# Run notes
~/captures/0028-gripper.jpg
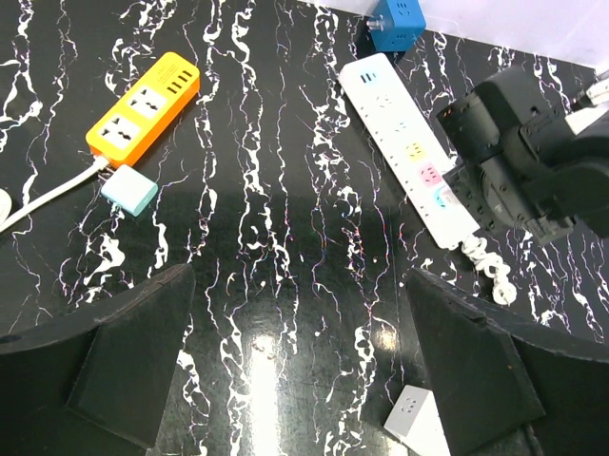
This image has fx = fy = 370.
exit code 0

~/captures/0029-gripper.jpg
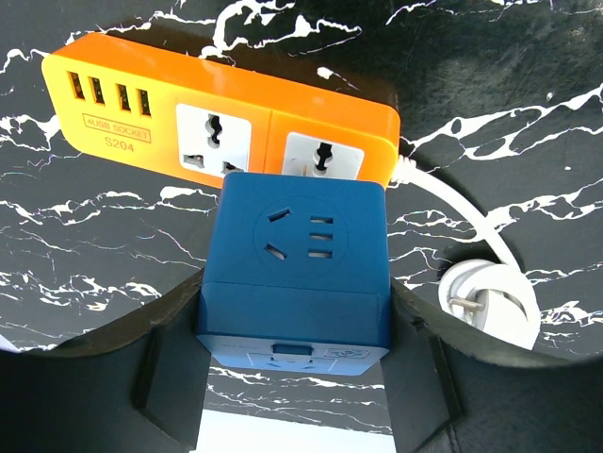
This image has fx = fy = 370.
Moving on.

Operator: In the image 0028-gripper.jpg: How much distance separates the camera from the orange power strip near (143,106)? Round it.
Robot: Around 17 inches.
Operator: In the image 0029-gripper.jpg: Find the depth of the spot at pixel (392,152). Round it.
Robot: Around 6 inches.
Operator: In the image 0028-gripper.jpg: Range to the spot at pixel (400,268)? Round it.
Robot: Around 20 inches.
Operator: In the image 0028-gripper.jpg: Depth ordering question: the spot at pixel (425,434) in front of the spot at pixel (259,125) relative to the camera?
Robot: Yes.
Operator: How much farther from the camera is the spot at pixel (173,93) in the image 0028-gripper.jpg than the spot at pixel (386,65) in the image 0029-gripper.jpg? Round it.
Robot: 11 inches.
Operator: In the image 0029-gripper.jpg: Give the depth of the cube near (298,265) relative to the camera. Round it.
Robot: Around 5 inches.
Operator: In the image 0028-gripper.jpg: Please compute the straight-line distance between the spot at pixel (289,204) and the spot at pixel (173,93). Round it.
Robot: Around 8 inches.
